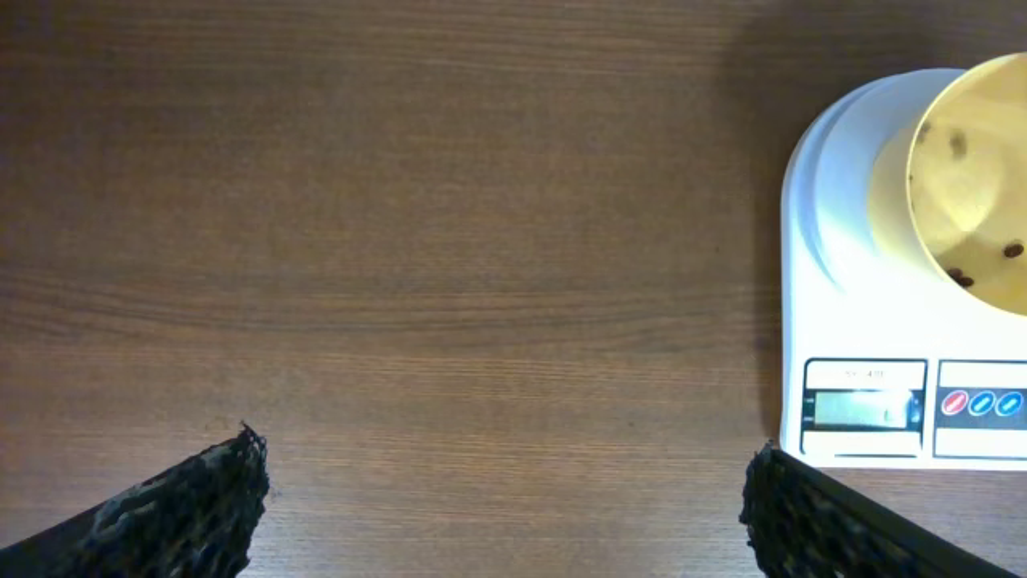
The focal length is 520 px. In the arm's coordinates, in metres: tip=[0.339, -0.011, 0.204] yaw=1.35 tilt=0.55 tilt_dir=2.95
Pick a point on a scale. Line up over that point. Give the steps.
Scale: pixel (904, 350)
Where the gripper would land: (519, 380)
Offset right in the image ~ 0.213 m
Offset up in the image ~ 0.019 m
Image right, in the arm's axes = (cos(yaw), sin(yaw)) = (cos(1.35), sin(1.35)) = (0.219, 0.976)
Image up, in the arm's axes = (-sin(yaw), cos(yaw)) = (-0.976, 0.219)
Move = offset right * image right + offset up * image up = 0.213 * (0.219, 0.976) + 0.019 * (-0.976, 0.219) = (0.028, 0.212) m
New position = tip + move = (0.339, -0.011) + (0.028, 0.212) = (0.367, 0.201) m
Length of the move = sqrt(0.028**2 + 0.212**2) = 0.214 m
Lined up to begin with (within 0.02 m)? 0.214 >= 0.02, so no
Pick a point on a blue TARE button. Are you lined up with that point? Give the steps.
Blue TARE button: pixel (982, 402)
Where the gripper would land: (519, 380)
Offset right in the image ~ 0.257 m
Offset up in the image ~ -0.009 m
Image right, in the arm's axes = (cos(yaw), sin(yaw)) = (cos(1.35), sin(1.35)) = (0.219, 0.976)
Image up, in the arm's axes = (-sin(yaw), cos(yaw)) = (-0.976, 0.219)
Move = offset right * image right + offset up * image up = 0.257 * (0.219, 0.976) + (-0.009) * (-0.976, 0.219) = (0.065, 0.249) m
New position = tip + move = (0.339, -0.011) + (0.065, 0.249) = (0.404, 0.238) m
Length of the move = sqrt(0.065**2 + 0.249**2) = 0.257 m
Lined up (within 0.02 m)? 0.257 >= 0.02, so no
